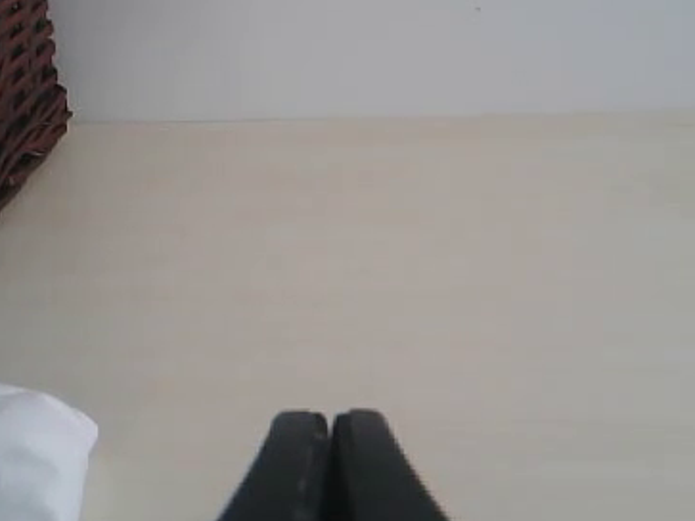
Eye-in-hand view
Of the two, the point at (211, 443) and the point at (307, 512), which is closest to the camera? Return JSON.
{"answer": "point at (307, 512)"}
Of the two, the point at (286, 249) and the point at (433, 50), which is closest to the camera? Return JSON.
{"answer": "point at (286, 249)"}
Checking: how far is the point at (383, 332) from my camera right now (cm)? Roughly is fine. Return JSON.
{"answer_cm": 46}
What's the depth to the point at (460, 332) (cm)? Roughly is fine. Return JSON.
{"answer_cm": 46}
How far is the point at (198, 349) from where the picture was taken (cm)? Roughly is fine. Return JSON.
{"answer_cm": 44}
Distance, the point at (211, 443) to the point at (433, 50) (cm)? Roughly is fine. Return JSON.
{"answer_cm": 36}
